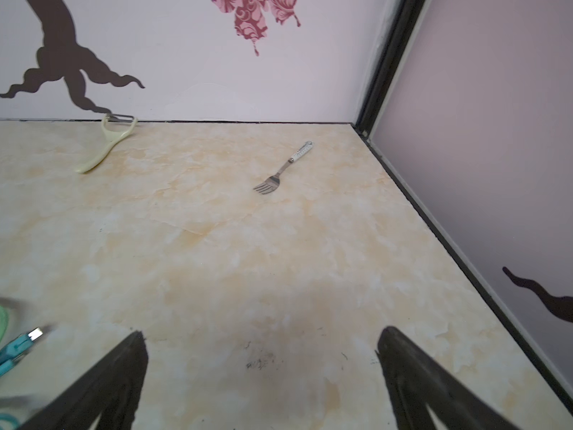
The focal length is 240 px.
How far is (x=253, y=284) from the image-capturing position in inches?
10.32

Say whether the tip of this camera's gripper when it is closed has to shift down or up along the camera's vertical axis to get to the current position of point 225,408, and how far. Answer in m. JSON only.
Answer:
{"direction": "down", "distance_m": 0.096}

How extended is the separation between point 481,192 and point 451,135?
0.319 feet

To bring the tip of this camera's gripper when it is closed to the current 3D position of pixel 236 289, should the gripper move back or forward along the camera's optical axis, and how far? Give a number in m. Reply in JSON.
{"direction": "forward", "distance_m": 0.160}

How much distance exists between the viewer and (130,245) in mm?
265

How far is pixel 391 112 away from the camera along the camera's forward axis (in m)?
0.533

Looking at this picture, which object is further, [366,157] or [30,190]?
[366,157]

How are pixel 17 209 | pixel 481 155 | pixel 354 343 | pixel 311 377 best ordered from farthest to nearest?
pixel 481 155 → pixel 17 209 → pixel 354 343 → pixel 311 377

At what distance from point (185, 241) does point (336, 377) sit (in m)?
0.204

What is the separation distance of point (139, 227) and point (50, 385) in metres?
0.154

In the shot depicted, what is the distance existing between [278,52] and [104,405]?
1.760ft

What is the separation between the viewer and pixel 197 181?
354 millimetres

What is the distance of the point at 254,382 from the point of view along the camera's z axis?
207 mm

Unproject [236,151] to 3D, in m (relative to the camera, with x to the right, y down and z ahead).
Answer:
(-0.090, -0.107, 0.419)

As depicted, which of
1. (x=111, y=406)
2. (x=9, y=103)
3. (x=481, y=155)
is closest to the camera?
(x=111, y=406)

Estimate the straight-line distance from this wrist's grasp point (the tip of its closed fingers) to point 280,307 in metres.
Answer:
0.161

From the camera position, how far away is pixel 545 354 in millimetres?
312

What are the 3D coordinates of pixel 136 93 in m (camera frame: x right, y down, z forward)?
(-0.301, -0.228, 0.444)

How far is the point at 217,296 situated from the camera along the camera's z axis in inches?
9.71

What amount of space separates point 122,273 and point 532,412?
394 mm

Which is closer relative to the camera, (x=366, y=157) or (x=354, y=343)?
(x=354, y=343)

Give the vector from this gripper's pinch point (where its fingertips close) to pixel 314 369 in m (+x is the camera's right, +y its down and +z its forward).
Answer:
(0.034, 0.081, 0.126)

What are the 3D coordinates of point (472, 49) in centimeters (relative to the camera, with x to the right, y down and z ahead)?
(26.6, -22.4, 36.8)

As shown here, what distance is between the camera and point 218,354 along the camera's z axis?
0.215 metres

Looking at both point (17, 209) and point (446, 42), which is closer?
point (17, 209)

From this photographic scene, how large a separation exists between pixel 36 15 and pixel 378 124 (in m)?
0.670

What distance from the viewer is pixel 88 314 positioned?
21.3 centimetres
